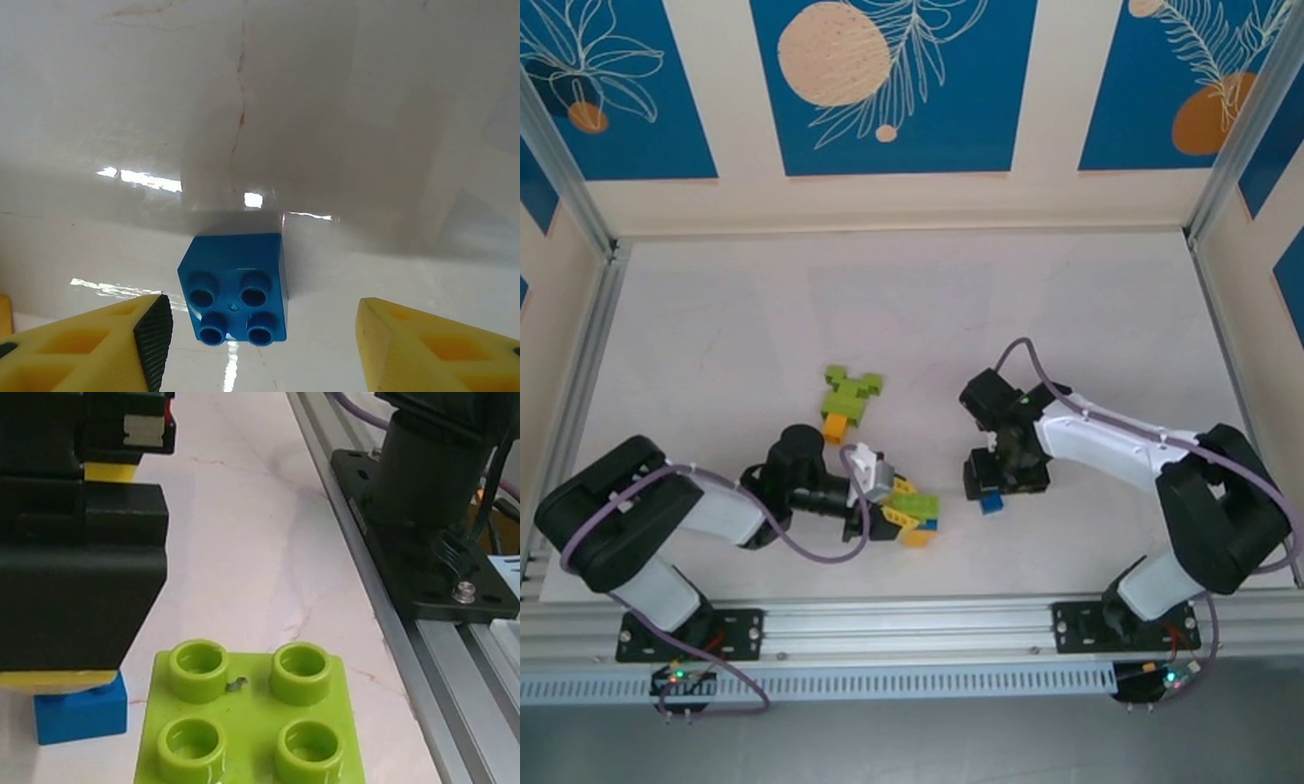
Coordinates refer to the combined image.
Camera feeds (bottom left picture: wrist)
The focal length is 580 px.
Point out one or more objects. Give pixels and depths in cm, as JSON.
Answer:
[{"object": "lime green brick", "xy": [244, 738], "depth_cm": 8.0}]

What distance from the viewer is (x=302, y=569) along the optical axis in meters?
0.325

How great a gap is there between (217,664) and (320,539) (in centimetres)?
27.2

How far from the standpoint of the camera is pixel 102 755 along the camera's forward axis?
20.1 cm

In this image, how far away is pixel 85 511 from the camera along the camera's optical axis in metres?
0.133

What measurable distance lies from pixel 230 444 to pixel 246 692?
1.268 ft

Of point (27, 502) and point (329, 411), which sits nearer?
point (27, 502)

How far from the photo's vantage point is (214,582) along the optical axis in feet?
0.984

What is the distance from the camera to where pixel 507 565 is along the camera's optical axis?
373mm

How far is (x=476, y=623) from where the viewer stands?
0.312m

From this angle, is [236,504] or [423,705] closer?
[423,705]

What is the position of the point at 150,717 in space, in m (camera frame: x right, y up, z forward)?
(-0.016, -0.019, 0.082)

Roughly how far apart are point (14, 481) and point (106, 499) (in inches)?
0.83

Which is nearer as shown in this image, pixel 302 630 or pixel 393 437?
pixel 302 630

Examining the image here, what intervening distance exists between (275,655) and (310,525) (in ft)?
0.939

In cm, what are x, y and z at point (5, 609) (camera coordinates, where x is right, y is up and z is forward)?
(-6.0, -0.5, 13.6)

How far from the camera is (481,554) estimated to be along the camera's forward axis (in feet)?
1.169

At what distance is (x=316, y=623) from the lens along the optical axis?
0.941ft
